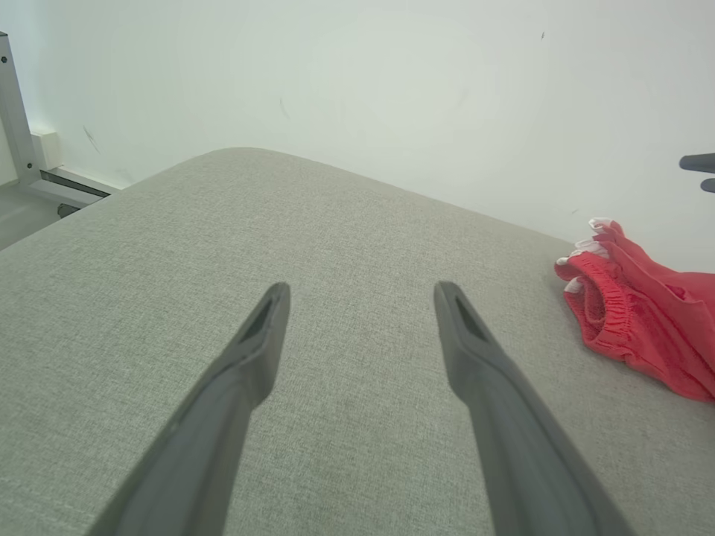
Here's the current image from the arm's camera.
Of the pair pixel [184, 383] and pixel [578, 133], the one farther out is pixel [578, 133].
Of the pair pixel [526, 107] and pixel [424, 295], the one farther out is pixel [526, 107].
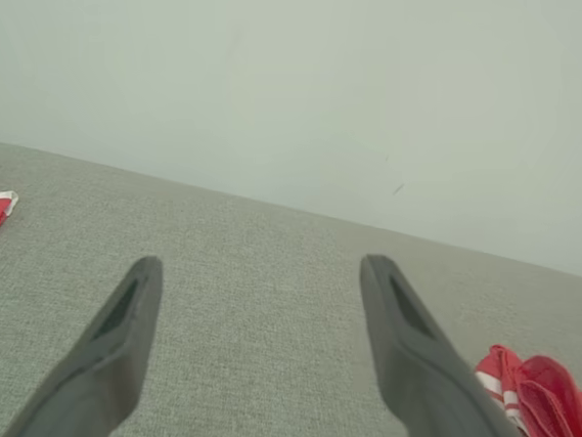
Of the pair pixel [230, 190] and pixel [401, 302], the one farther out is pixel [230, 190].
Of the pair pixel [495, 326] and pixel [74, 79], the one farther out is pixel [74, 79].
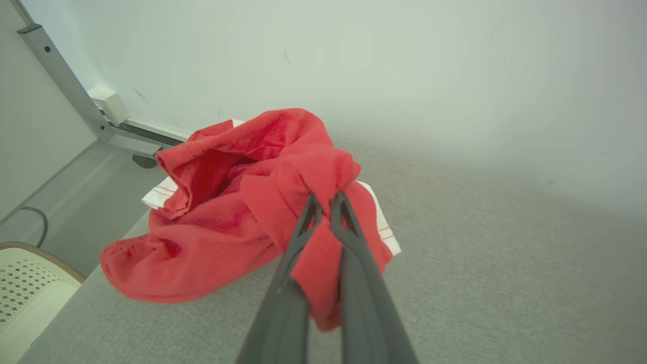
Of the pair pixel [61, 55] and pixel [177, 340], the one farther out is pixel [61, 55].
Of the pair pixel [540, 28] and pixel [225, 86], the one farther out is pixel [225, 86].
